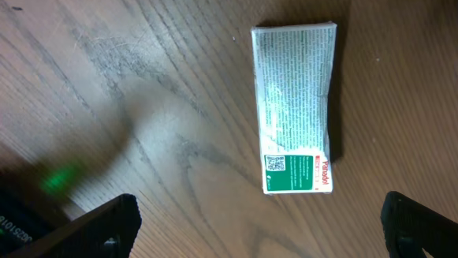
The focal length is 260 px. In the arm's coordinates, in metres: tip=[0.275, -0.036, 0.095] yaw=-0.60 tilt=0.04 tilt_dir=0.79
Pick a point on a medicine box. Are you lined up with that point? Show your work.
Medicine box: at (296, 109)
Spot straight below the gripper: (252, 103)
Error right in the image ≈ 0.027 m
Error up in the image ≈ 0.009 m (as if seen from straight overhead; perspective puts the point's pixel below the landing spot)
Image right, in the arm's axes = (cos(yaw), sin(yaw)) = (cos(-0.60), sin(-0.60)) = (0.825, -0.565)
Image up, in the arm's axes = (-sin(yaw), cos(yaw)) = (0.565, 0.825)
Move = error right × image right + error up × image up = 0.027 × (0.825, -0.565) + 0.009 × (0.565, 0.825) = (0.027, -0.008) m
Goal = tip + move = (0.275, -0.036) + (0.027, -0.008) = (0.302, -0.044) m
Length of the move = √(0.027² + (-0.008)²) = 0.028 m
Lined up (within 0.02 m)? 0.028 ≥ 0.02, so no
